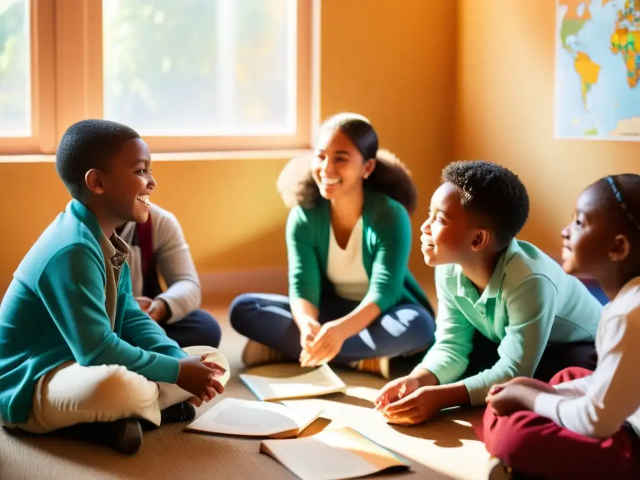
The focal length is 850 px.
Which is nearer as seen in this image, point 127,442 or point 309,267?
point 127,442

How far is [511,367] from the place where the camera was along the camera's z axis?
186cm

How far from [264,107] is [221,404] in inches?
74.3

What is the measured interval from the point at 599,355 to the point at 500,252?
492mm

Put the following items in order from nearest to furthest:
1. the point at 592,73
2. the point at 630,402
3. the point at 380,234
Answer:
1. the point at 630,402
2. the point at 380,234
3. the point at 592,73

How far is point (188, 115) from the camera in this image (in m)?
3.54

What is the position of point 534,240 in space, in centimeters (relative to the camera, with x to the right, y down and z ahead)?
(86, 0, 340)

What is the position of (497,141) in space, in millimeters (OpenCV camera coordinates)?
(751, -416, 3570)

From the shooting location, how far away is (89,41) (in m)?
3.11

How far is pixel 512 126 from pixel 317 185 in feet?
4.31

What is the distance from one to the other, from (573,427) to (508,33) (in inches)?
91.8

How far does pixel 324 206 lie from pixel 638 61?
121cm

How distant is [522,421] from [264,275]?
2.12 metres

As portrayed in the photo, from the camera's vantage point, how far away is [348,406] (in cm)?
208

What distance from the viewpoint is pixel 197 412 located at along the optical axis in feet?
6.62

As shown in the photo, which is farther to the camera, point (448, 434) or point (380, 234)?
point (380, 234)

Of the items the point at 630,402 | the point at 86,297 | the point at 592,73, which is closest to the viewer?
the point at 630,402

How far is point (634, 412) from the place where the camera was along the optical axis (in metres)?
1.48

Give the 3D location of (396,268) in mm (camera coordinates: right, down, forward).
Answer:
(214, 80, 2365)

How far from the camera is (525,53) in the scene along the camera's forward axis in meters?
3.37

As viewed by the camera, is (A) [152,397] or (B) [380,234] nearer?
(A) [152,397]

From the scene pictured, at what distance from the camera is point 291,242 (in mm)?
2479

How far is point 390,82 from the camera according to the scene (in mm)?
3676
